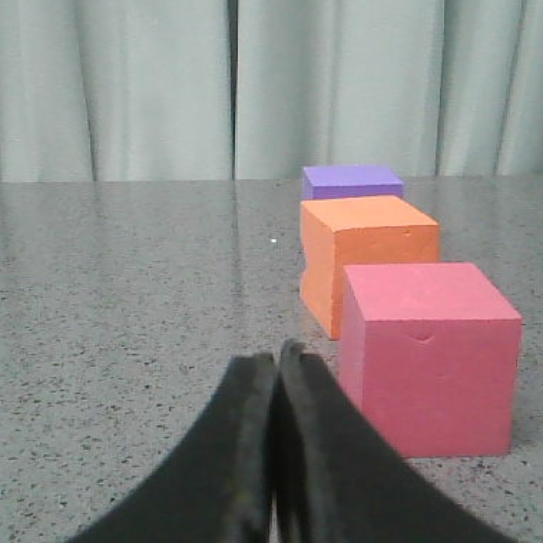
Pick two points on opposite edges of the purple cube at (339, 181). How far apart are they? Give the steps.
Physical span ≈ 6.8 cm
Opposite edges: (303, 181), (403, 181)
Apparent span = 403 - 303 = 100 px
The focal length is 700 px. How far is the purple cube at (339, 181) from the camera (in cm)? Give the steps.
Depth = focal length × physical span / apparent span = 700 × 6.8 / 100 = 47.6 cm
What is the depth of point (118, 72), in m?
0.689
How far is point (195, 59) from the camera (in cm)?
68.4
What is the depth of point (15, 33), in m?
0.670
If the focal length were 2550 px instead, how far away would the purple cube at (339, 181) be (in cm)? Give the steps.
Depth = focal length × physical span / apparent span = 2550 × 6.8 / 100 = 173.4 cm
